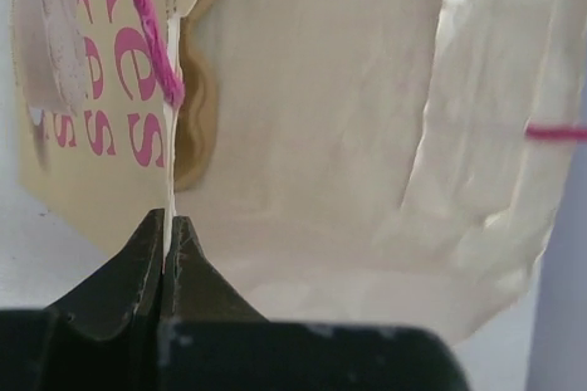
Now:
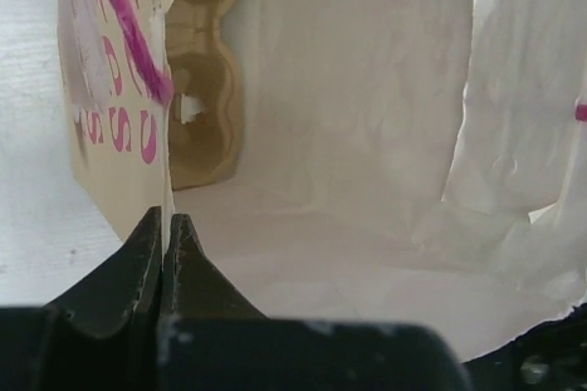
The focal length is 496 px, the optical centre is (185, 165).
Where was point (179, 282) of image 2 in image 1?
on the gripper
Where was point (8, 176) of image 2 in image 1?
out of view
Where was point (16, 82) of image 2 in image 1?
out of view
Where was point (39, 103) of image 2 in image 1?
out of view
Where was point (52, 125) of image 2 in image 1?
out of view
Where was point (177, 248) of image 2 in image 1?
on the gripper
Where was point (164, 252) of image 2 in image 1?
on the gripper
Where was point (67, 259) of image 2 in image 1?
out of view
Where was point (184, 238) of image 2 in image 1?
on the gripper
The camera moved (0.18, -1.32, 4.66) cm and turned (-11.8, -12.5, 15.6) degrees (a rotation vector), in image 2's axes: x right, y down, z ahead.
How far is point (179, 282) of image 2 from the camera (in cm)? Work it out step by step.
Match in image 1: it moves with the camera, so can't triangulate
Depth: about 9.0 cm
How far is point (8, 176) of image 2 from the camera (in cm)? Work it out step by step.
Match in image 1: out of view, so can't triangulate
Depth: about 35.4 cm
